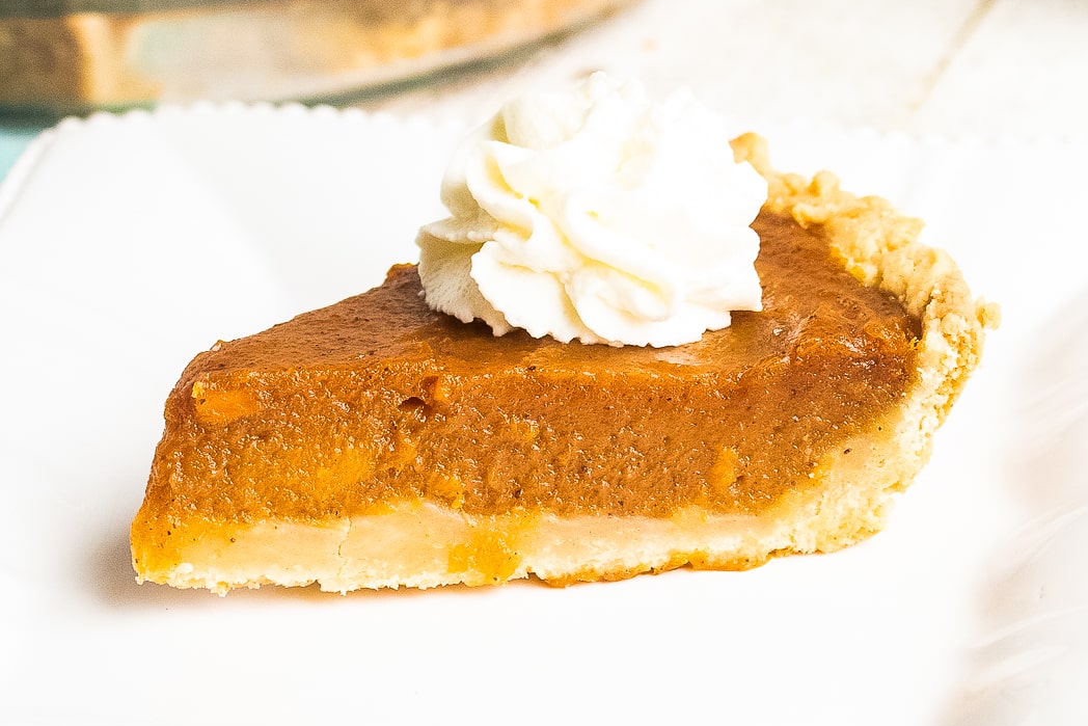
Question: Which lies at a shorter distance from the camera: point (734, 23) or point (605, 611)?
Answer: point (605, 611)

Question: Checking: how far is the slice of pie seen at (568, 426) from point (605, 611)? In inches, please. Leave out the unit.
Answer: 1.0

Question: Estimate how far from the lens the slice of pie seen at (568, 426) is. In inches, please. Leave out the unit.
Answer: 16.0

